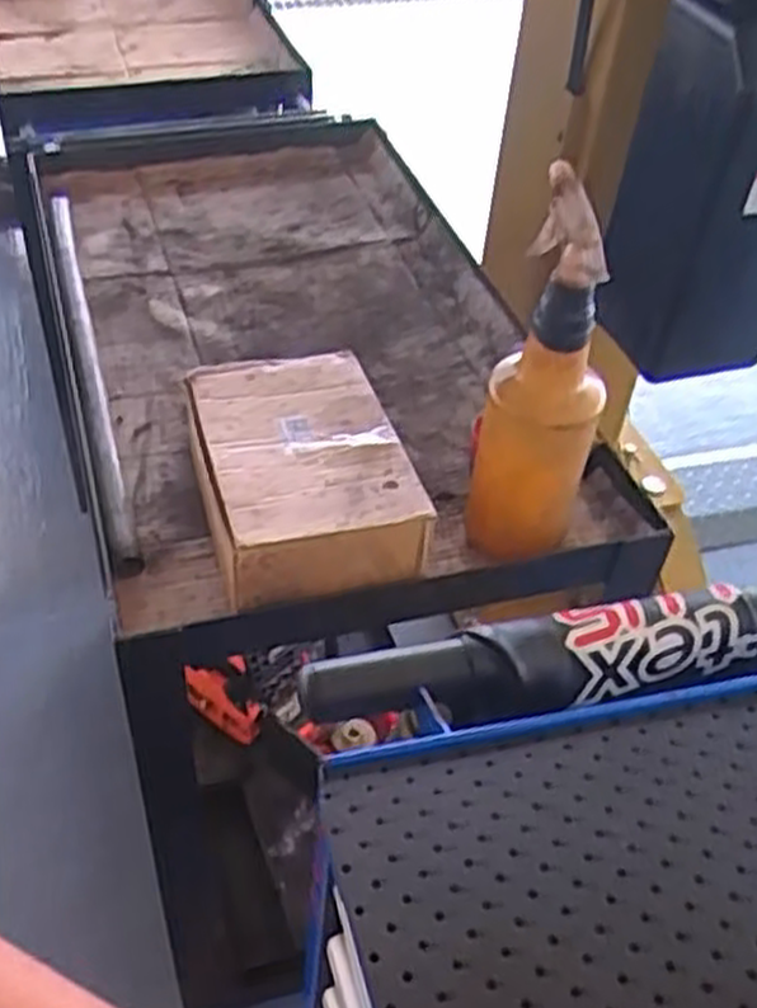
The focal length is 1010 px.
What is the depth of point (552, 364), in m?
0.726
